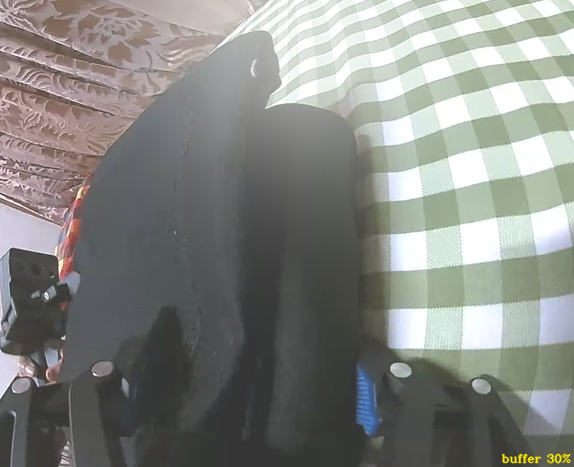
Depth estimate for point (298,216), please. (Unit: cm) 9
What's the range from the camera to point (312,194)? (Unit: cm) 10
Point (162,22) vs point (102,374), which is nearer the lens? point (102,374)
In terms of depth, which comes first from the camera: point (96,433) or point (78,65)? point (96,433)
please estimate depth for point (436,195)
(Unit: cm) 10
